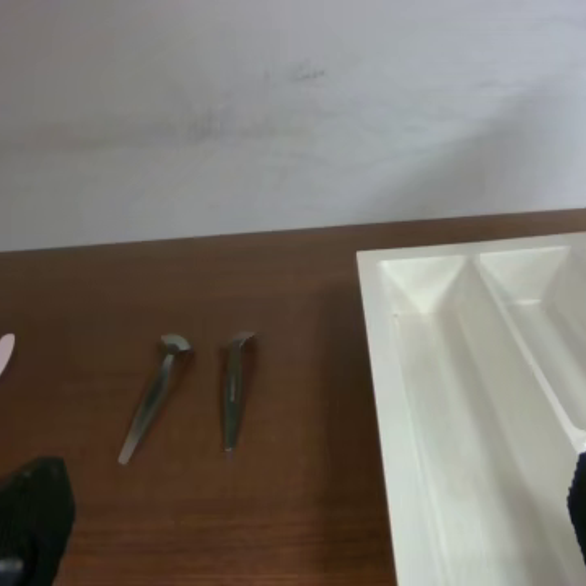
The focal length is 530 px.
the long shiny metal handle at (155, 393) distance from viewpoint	38.6 centimetres.
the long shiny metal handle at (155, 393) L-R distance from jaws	12.5 centimetres to the left.
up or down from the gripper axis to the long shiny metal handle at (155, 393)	Down.
